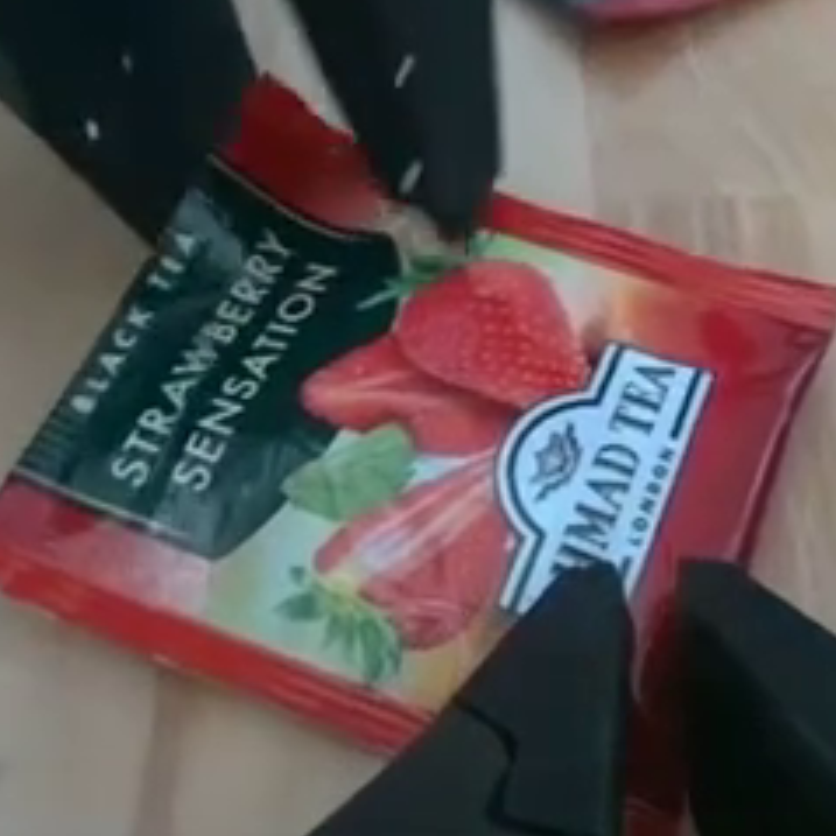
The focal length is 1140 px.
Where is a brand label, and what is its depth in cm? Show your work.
Pixel: (596, 449)
Opposite edges: (500, 453), (665, 511)
Span in pixels = √((665 - 500)² + (511 - 453)²) = 175 px
True span ≈ 1.9 cm
Depth = focal length · true span / span in pixels = 1140 · 1.9 / 175 = 12.4 cm
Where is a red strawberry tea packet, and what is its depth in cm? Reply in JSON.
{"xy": [369, 431], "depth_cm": 13.0}
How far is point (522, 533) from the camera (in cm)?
12.1
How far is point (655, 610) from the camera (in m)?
0.114
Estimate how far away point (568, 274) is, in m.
0.141
